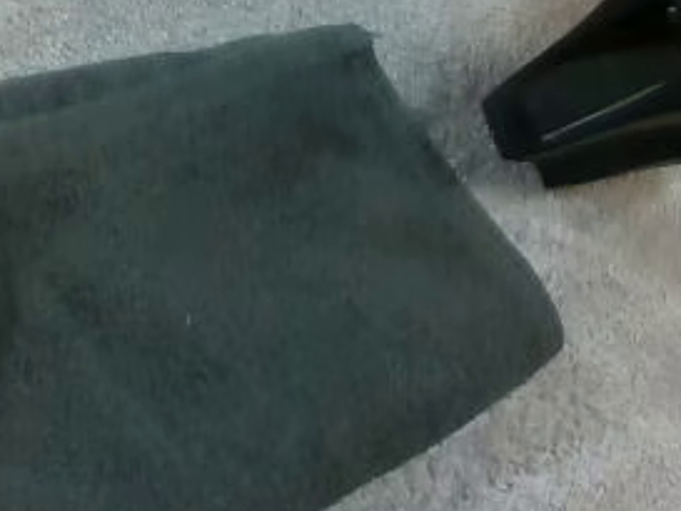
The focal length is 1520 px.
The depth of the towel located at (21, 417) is 37.9 centimeters.
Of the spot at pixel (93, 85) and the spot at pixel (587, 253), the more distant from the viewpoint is the spot at pixel (587, 253).
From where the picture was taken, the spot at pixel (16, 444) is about 37.6 centimeters away.
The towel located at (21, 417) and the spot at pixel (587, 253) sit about 20.4 centimeters from each other.
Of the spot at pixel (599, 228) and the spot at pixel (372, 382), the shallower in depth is the spot at pixel (372, 382).
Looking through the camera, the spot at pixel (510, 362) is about 46.1 centimeters away.
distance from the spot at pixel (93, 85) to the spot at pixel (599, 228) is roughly 17.8 centimeters
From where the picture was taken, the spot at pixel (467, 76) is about 50.5 centimeters away.
